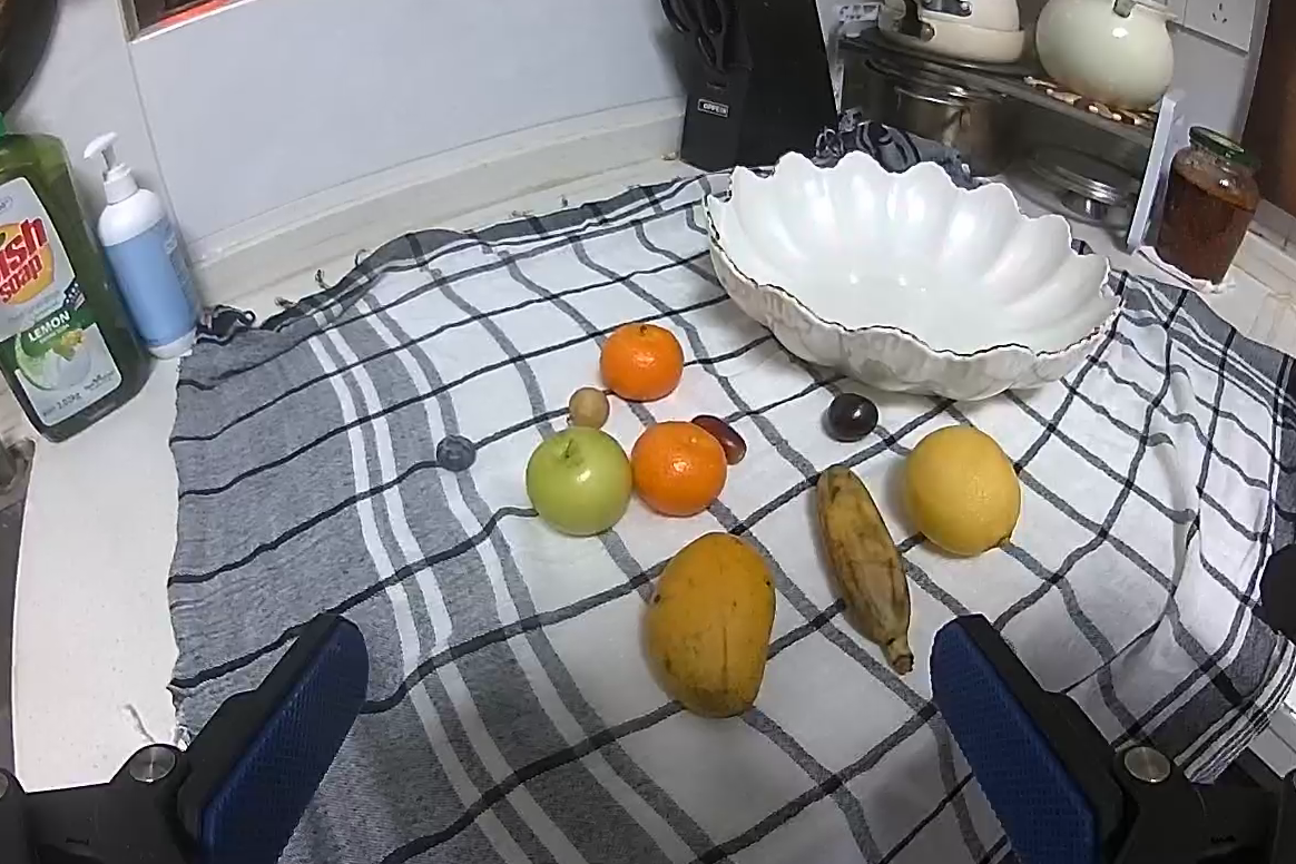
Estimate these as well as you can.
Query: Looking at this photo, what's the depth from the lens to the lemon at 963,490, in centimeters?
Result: 28.1
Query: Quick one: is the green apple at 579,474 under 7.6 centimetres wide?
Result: Yep.
